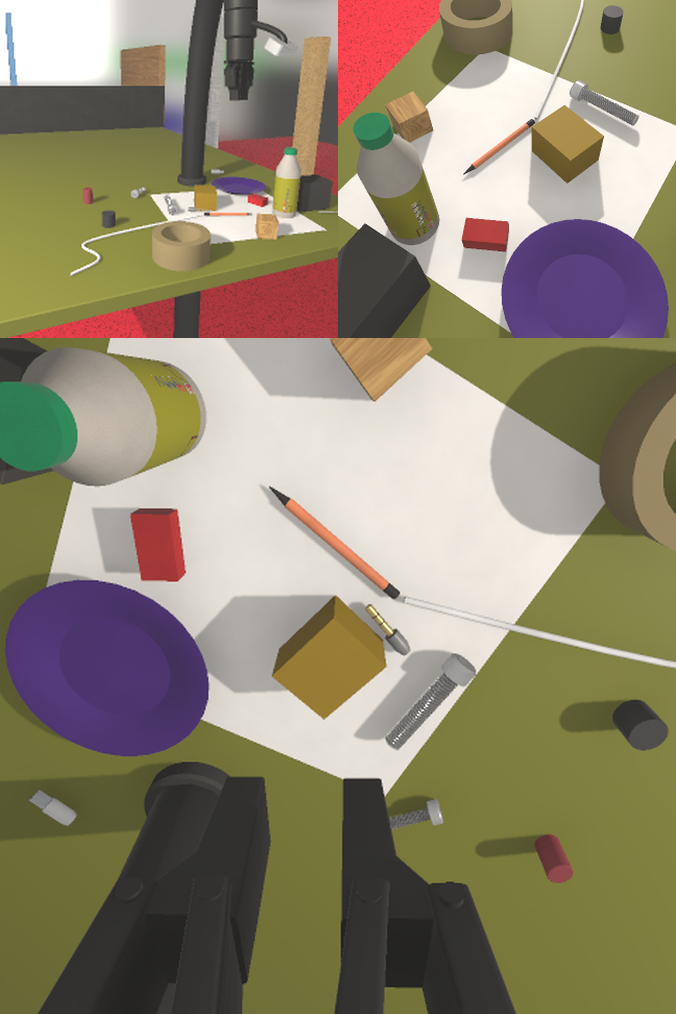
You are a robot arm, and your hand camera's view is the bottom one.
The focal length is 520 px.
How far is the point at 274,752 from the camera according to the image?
0.472 metres

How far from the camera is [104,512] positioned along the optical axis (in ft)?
1.214

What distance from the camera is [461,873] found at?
544mm

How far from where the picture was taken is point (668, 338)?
314mm

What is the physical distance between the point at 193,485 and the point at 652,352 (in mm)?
304

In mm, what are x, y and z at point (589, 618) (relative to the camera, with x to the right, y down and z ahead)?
(196, -45, 403)

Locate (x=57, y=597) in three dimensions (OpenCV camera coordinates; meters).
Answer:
(-0.210, -0.059, 0.387)

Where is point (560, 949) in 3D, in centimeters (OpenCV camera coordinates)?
(26.0, 31.9, 60.2)

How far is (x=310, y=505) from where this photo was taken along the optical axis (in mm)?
365

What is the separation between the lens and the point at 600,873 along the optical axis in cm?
54.0

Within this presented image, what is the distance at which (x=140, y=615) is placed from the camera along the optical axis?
396 millimetres

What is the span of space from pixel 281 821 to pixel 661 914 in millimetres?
431

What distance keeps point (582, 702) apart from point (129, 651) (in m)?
0.380

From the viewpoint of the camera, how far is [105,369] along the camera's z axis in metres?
0.222

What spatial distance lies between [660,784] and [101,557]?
20.50 inches

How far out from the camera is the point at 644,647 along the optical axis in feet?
1.357
